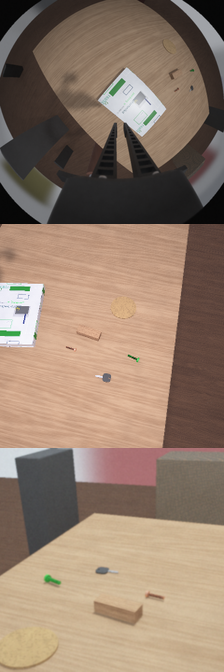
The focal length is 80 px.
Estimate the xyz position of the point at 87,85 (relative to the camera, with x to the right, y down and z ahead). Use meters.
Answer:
(-0.092, -0.098, 0.288)

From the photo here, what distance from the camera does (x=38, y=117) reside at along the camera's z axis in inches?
50.31

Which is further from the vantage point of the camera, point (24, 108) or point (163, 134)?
point (24, 108)

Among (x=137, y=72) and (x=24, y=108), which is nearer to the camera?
(x=137, y=72)

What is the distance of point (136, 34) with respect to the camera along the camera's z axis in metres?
0.235

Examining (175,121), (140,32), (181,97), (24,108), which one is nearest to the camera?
(140,32)

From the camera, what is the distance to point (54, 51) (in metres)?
0.243

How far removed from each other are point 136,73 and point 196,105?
441 mm

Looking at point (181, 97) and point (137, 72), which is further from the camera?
point (181, 97)

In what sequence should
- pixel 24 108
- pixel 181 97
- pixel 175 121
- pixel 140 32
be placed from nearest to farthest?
pixel 140 32 < pixel 181 97 < pixel 175 121 < pixel 24 108

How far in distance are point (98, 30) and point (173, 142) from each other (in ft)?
2.250

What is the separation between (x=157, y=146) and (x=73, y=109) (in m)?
0.438

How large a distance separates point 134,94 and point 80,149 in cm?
157.6

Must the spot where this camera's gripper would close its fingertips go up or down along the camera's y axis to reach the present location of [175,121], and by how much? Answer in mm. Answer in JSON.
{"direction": "down", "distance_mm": 22}

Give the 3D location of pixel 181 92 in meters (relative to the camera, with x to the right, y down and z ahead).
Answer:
(0.340, -0.097, 0.294)

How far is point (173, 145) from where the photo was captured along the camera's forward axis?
14.28 inches

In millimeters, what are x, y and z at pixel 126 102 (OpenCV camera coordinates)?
(49, -33, 280)

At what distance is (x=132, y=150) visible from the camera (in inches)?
3.04

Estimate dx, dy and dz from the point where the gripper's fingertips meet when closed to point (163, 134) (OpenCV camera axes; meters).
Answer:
(0.241, 0.085, 0.184)

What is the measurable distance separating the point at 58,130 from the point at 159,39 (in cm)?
149.9

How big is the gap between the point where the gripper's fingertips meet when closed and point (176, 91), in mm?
328

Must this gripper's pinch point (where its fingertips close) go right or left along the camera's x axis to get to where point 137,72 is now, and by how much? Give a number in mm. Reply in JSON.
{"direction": "right", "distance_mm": 81}

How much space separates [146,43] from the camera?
24.5cm

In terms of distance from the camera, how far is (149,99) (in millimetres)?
278

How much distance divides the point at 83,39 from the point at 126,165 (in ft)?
2.125

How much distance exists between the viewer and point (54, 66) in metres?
0.262

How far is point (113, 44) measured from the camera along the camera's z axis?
250 mm
